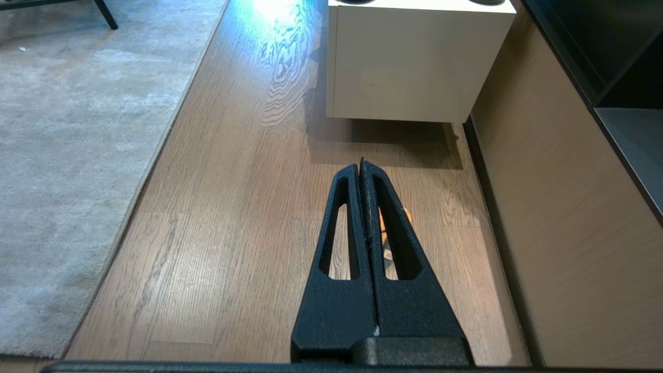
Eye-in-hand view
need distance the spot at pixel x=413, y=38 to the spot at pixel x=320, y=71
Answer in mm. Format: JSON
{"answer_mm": 540}

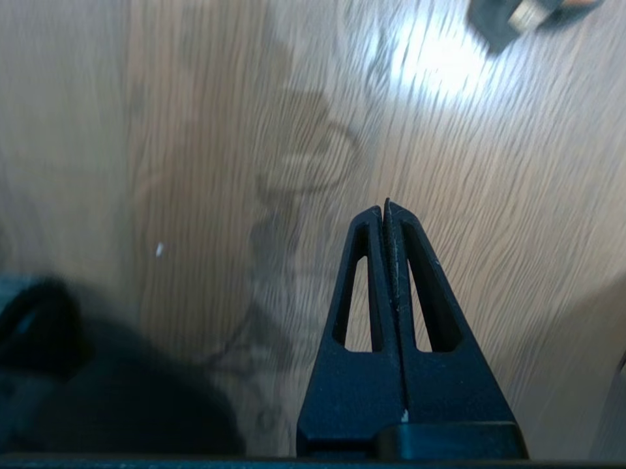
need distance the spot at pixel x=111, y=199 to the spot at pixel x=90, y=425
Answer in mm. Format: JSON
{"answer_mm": 223}

